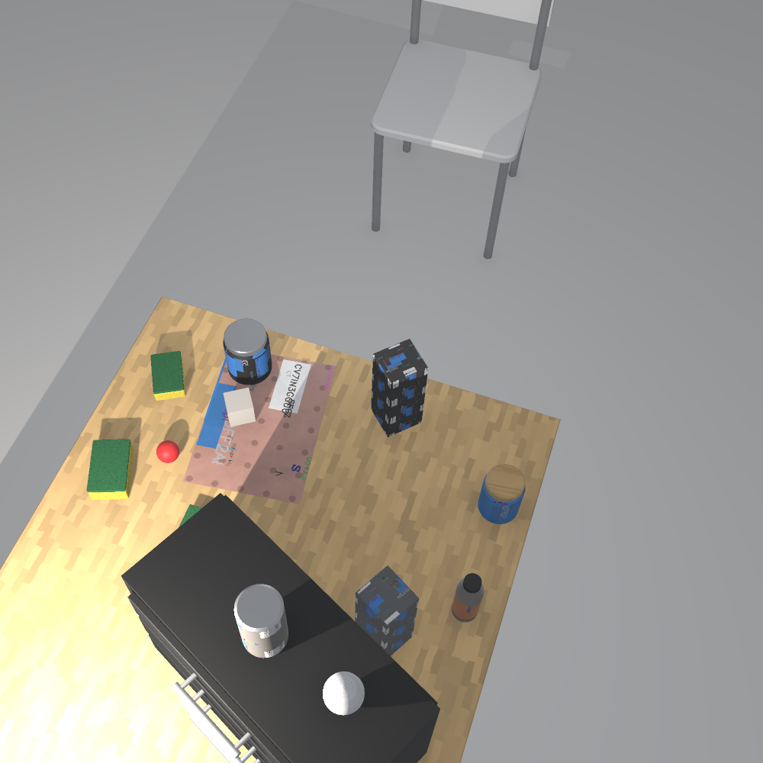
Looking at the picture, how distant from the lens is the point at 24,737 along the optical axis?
1.587 m

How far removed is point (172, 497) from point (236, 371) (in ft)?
0.900

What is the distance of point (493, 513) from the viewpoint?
5.809ft

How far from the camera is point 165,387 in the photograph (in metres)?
1.910

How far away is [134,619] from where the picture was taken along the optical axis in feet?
5.563

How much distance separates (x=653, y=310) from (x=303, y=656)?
6.760 feet

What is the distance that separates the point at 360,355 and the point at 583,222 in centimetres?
92.0

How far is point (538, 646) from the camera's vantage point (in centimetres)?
251.8

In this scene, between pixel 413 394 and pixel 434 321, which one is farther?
pixel 434 321

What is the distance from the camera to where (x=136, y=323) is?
3019 mm

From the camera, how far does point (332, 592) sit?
68.15 inches

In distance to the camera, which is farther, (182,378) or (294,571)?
(182,378)

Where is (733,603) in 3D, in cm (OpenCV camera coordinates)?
(92.9, 58.5, 259.5)

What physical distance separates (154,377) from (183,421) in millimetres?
106

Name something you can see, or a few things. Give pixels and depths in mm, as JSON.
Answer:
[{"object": "ball", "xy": [168, 452], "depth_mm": 1825}, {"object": "box", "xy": [398, 387], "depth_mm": 1757}]

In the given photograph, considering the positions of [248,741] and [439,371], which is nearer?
[248,741]

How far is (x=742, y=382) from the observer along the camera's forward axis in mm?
2966

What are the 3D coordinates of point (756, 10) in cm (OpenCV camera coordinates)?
(149.1, -147.6, 391.0)
